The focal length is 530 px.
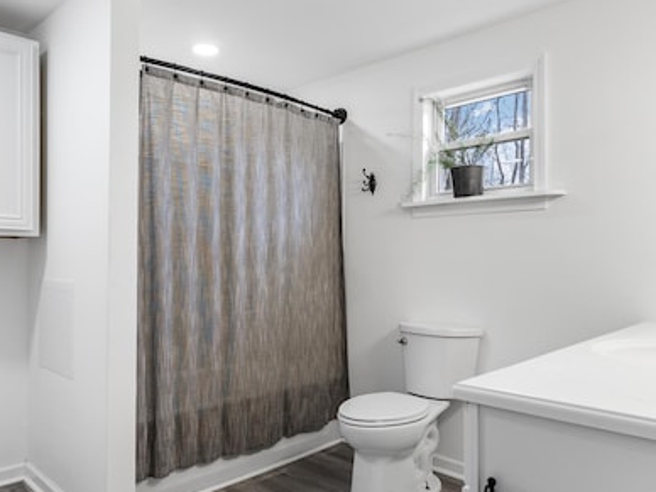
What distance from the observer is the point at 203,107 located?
8.29ft

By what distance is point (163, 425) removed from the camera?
2.35 metres

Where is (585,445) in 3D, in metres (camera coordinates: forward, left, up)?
(1.07, -0.49, -0.38)

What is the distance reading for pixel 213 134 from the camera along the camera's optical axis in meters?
2.57

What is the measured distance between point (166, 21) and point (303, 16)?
67 centimetres

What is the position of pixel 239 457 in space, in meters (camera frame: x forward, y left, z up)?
(2.71, 0.47, -1.09)

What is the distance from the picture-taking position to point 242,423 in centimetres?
270

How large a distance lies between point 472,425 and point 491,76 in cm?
208

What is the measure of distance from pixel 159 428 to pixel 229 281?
2.51ft

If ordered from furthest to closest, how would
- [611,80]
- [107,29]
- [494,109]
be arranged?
[494,109], [611,80], [107,29]

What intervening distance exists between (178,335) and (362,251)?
52.4 inches

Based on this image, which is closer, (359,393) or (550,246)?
(550,246)

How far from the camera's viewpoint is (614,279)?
2.42 meters

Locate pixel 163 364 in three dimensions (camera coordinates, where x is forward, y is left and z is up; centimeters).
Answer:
(235, 76, -54)

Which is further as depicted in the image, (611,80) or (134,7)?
(611,80)

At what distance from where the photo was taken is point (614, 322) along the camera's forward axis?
242 centimetres

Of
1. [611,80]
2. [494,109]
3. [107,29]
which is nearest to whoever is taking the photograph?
[107,29]

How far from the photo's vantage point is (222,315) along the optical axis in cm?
260

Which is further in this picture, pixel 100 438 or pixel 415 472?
pixel 415 472

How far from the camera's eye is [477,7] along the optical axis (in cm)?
255

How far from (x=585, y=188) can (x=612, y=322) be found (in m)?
0.60

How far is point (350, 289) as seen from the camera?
3.37m

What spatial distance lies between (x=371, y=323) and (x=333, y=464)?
83 centimetres
